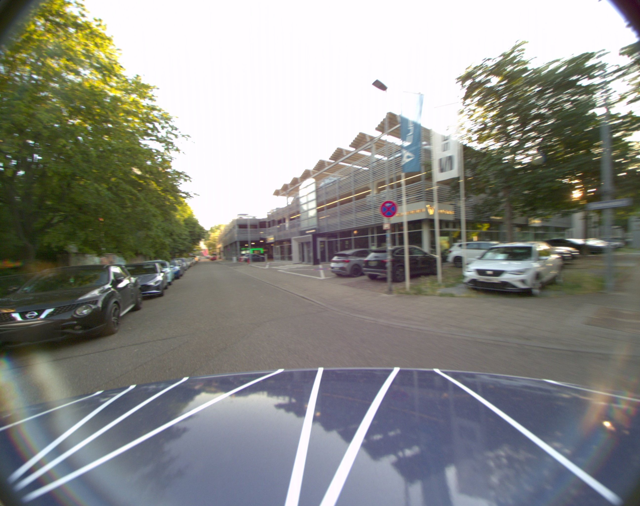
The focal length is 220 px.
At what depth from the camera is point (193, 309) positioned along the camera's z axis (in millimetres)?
7420

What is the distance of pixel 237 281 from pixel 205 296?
5.32 m

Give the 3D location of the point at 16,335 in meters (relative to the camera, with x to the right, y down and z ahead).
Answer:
(-4.98, 1.31, 3.66)

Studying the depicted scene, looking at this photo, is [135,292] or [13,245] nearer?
[135,292]

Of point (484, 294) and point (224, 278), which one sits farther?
point (224, 278)

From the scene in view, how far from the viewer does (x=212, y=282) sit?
48.2ft

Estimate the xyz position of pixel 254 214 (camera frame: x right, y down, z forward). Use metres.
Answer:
(-13.55, -8.25, 45.57)

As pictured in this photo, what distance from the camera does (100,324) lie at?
177 inches

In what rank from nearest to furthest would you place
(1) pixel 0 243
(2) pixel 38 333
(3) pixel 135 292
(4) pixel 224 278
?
(2) pixel 38 333
(3) pixel 135 292
(1) pixel 0 243
(4) pixel 224 278

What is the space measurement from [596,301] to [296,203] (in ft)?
82.5

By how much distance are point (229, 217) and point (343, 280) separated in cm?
5073

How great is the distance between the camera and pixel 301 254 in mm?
26414

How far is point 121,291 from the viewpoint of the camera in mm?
5766

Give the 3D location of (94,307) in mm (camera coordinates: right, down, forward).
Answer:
(-4501, 1038, 4459)

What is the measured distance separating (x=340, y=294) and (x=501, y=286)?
4.97 m

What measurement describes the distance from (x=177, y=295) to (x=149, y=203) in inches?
196

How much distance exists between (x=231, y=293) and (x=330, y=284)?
188 inches

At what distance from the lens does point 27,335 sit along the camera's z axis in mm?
3696

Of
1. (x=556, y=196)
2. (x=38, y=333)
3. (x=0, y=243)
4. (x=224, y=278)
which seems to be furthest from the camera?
(x=224, y=278)

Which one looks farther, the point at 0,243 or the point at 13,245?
the point at 0,243

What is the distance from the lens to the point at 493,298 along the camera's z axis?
6790 millimetres

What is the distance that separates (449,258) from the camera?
14053mm

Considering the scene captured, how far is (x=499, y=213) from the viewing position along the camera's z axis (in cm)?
1259
